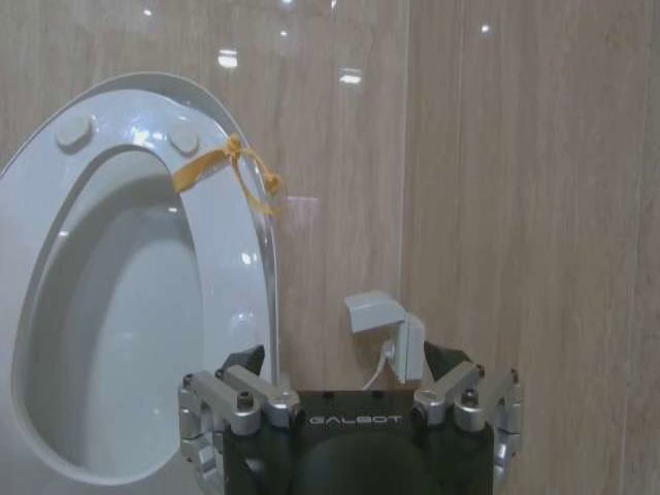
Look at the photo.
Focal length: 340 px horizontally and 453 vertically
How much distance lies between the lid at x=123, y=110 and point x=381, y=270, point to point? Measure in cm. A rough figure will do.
55 centimetres
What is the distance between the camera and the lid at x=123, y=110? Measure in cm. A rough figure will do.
42 centimetres
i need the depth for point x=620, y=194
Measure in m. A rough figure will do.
0.32 metres
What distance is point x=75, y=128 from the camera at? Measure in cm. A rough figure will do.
40 centimetres
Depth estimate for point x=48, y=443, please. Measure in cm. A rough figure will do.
39 centimetres
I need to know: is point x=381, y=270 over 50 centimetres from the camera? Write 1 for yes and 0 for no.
1
